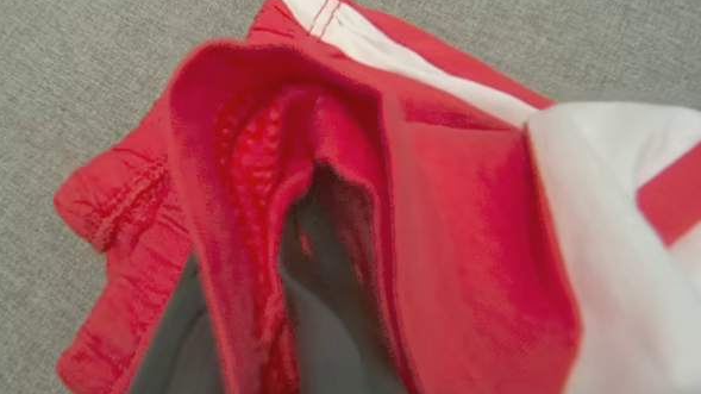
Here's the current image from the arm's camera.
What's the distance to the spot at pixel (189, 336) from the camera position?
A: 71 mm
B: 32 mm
A

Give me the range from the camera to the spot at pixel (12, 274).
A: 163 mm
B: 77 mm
A

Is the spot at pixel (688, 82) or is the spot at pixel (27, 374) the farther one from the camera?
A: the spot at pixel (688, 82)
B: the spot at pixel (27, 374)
A

